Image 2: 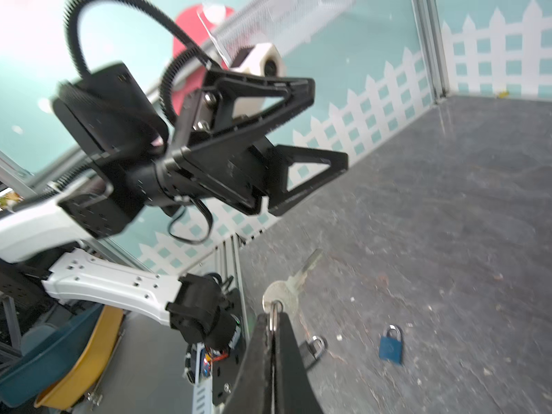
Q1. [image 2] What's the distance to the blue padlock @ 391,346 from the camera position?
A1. Approximately 12 inches

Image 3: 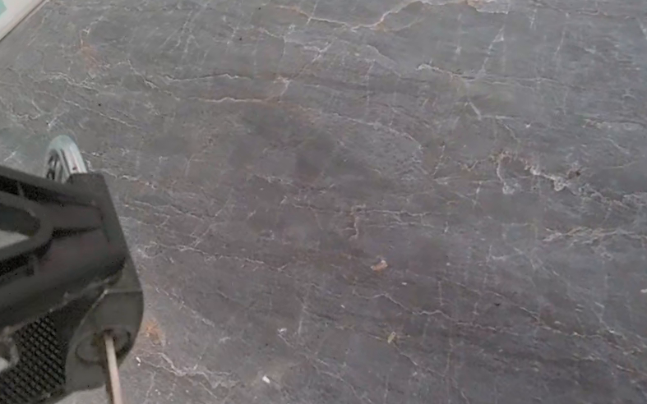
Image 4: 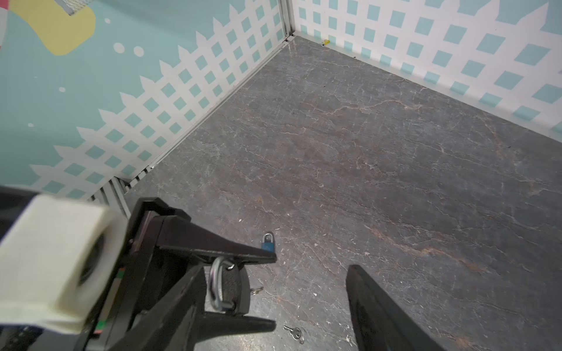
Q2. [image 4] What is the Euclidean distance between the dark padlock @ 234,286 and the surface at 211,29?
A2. Approximately 24 inches

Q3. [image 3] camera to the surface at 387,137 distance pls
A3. Approximately 16 inches

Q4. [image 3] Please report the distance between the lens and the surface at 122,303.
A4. Approximately 4 inches

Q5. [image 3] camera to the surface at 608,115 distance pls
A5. Approximately 16 inches

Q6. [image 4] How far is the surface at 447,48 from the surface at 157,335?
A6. Approximately 24 inches

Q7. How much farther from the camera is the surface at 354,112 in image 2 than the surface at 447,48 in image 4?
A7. 9 inches

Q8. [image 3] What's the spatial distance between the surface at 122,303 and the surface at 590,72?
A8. Approximately 15 inches

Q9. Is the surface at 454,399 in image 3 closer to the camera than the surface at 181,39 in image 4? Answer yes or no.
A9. Yes

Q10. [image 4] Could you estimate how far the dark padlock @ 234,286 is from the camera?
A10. Approximately 5 inches

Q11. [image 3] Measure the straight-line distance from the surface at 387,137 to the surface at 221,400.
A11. Approximately 8 inches

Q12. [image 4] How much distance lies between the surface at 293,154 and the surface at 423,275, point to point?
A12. Approximately 12 inches

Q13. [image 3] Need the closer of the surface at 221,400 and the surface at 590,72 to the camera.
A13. The surface at 221,400

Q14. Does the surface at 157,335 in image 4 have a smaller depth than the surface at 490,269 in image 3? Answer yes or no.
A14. Yes

